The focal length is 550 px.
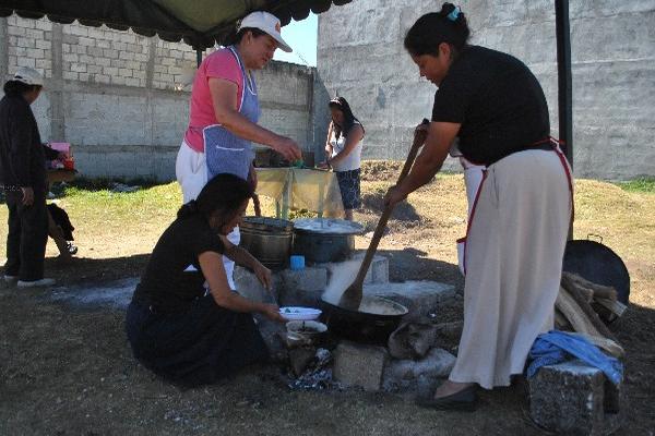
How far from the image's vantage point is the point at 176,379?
3.18 metres

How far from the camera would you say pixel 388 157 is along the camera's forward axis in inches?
674

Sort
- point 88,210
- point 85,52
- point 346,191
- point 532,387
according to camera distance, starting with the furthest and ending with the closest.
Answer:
1. point 85,52
2. point 88,210
3. point 346,191
4. point 532,387

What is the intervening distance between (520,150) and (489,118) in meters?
0.23

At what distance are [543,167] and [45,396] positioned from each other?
2935mm

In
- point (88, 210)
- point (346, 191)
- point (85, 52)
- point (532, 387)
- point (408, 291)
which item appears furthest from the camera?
point (85, 52)

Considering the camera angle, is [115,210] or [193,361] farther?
[115,210]

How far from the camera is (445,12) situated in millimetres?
2727

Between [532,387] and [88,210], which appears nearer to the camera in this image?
[532,387]

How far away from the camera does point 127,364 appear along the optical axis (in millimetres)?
3486

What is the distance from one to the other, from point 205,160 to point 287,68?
570 inches

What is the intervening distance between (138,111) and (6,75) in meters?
3.02

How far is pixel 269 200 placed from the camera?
34.4 ft

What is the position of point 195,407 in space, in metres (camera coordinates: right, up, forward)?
(-0.71, -1.02, 2.95)

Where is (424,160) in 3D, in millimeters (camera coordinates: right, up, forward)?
(486, 288, 2766)

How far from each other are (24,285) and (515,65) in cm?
465

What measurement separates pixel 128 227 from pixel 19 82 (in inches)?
164

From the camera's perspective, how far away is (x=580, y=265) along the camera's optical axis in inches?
176

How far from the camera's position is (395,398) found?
3.06m

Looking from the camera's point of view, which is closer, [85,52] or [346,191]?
[346,191]

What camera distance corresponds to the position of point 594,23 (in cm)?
1323

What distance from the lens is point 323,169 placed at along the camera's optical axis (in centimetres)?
653

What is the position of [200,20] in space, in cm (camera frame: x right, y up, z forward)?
(-155, 242, 672)
